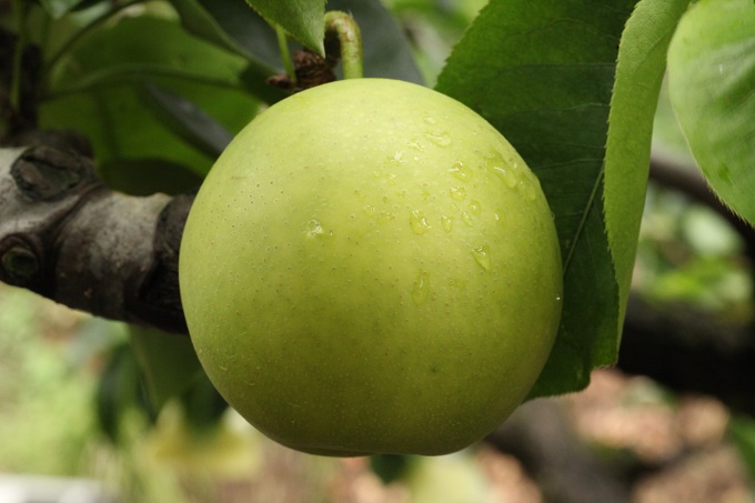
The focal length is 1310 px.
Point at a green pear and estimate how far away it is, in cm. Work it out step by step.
Position in the image: (370, 272)
Opposite edges: (227, 149), (520, 402)
Apparent span = √((520 − 227)² + (402 − 149)²) = 387 px
Real span ≈ 8.2 cm
Depth = focal length × real span ÷ apparent span = 1310 × 8.2 ÷ 387 = 27.8 cm
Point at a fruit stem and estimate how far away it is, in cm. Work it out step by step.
Position in the image: (346, 41)
Opposite edges: (335, 10), (358, 78)
Apparent span = √((358 − 335)² + (78 − 10)²) = 72 px
Real span ≈ 1.7 cm
Depth = focal length × real span ÷ apparent span = 1310 × 1.7 ÷ 72 = 30.9 cm
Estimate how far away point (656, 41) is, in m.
0.267
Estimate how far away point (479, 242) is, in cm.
27.3
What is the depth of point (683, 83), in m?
0.264
